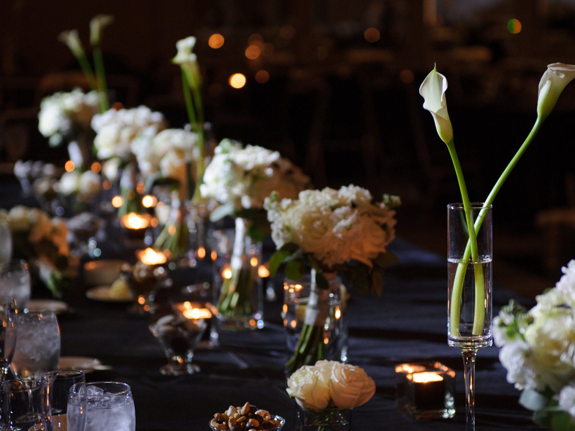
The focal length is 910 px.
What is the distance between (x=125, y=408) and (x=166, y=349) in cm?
71

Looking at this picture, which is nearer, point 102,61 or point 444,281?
point 444,281

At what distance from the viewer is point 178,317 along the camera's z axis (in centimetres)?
188

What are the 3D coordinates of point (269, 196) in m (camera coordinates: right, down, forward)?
(-0.04, -0.04, 2.03)

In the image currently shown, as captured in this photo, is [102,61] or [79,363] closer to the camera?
[79,363]

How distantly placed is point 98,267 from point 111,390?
1.45 metres

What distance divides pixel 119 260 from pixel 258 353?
1.04 m

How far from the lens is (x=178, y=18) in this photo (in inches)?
495

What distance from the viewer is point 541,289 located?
4987 millimetres

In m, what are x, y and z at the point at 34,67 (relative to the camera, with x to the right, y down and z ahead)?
(-3.42, -2.00, 12.35)

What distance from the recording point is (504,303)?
2.34 metres

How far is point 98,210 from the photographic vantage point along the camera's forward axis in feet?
11.2

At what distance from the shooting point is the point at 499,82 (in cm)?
958

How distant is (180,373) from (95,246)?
128 centimetres

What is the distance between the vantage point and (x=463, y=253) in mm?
1293

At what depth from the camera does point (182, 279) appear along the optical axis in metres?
2.68

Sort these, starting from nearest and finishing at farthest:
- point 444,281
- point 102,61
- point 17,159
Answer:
1. point 444,281
2. point 17,159
3. point 102,61

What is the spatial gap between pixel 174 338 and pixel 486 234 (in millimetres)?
778

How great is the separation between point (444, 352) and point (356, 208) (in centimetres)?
50

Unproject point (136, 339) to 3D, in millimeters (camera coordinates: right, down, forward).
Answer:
(-349, 288, 2097)

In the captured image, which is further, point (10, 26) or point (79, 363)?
point (10, 26)

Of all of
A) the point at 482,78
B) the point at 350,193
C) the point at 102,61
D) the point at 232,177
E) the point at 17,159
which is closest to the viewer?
the point at 350,193

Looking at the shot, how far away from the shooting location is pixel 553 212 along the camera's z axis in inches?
235
